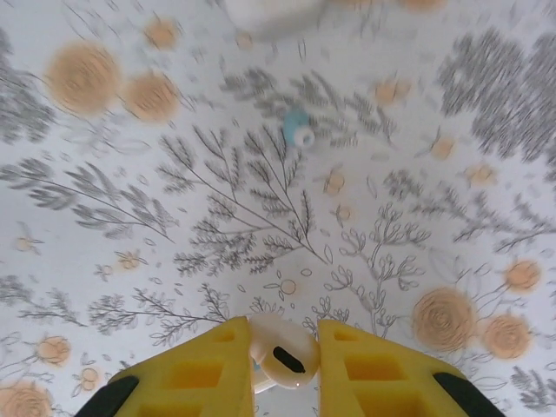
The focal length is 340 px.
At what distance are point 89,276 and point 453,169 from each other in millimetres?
228

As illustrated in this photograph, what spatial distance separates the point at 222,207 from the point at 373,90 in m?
0.11

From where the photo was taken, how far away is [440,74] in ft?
0.67

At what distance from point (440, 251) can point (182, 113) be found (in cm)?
17.6

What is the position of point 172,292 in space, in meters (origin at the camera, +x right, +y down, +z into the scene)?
(-0.065, 0.050, 0.202)

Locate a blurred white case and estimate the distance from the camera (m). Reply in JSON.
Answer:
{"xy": [274, 13], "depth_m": 0.194}

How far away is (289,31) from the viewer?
20.1 centimetres

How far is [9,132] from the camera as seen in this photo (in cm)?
19.8

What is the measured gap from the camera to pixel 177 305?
7.97 inches

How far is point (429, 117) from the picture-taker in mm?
204

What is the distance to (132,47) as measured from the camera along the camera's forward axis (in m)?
0.20

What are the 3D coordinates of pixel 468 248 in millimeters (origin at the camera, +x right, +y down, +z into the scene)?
(115, 25, 205)

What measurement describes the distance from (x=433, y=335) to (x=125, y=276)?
0.19 meters

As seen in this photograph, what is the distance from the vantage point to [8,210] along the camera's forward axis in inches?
7.84

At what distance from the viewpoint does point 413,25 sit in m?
0.20
